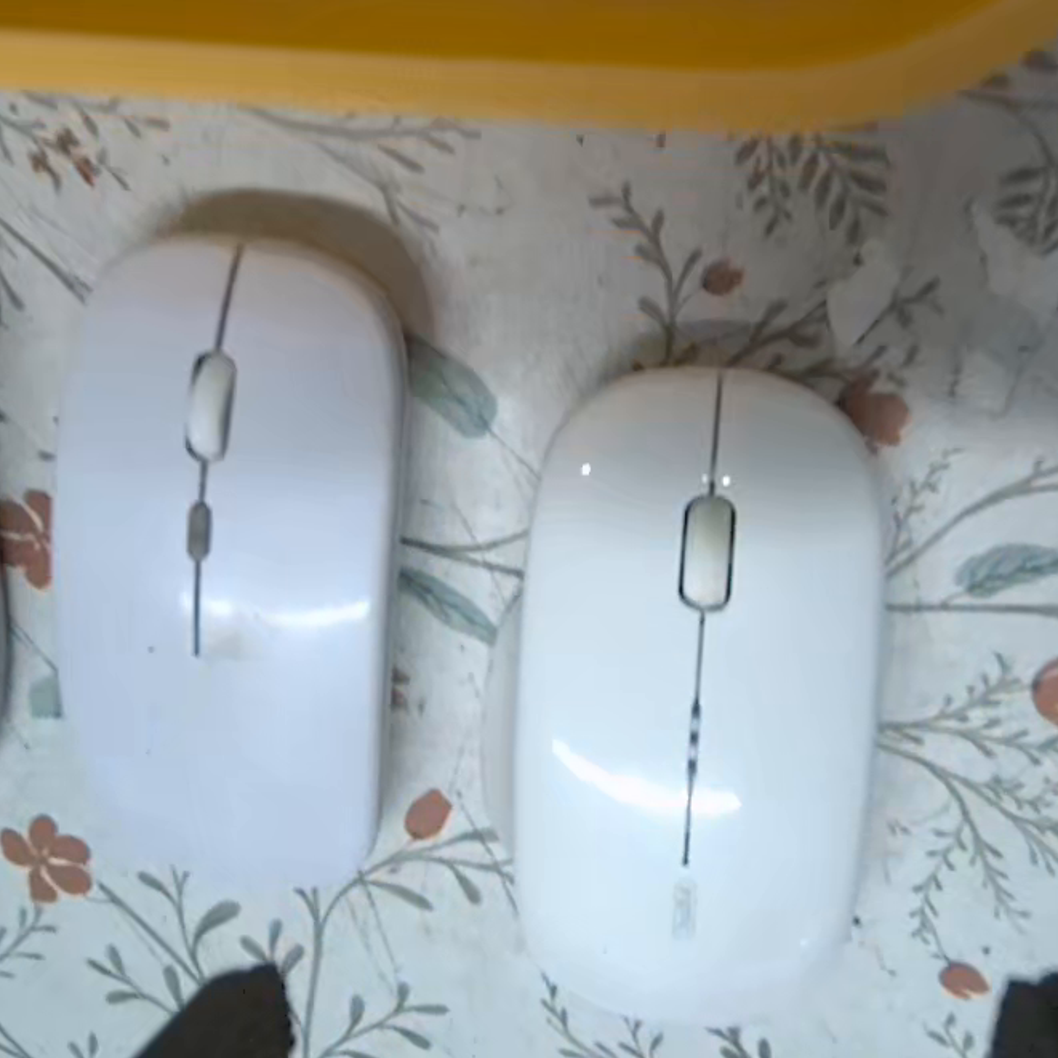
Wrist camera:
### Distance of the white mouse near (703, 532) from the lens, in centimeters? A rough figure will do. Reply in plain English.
Its depth is about 17 cm.

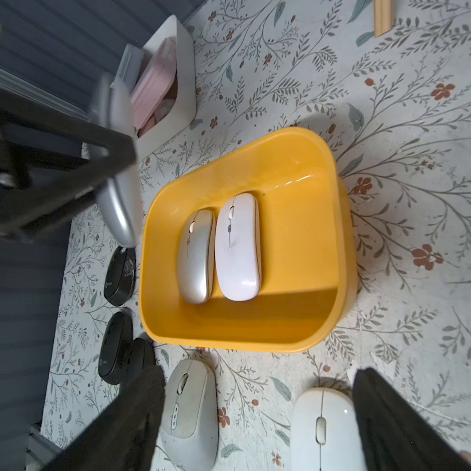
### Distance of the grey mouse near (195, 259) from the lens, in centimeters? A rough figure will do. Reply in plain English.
Its depth is about 32 cm.

